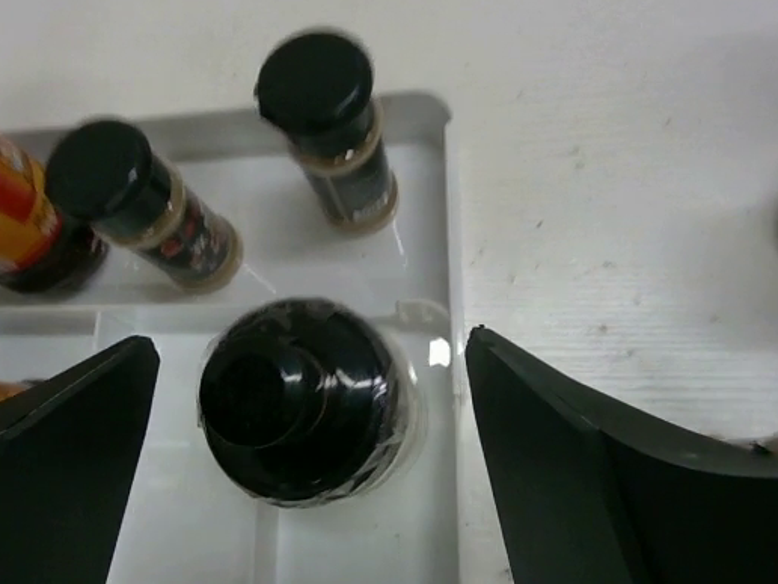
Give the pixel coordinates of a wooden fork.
Not in this picture
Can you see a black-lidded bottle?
Yes
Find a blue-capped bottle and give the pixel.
Not found
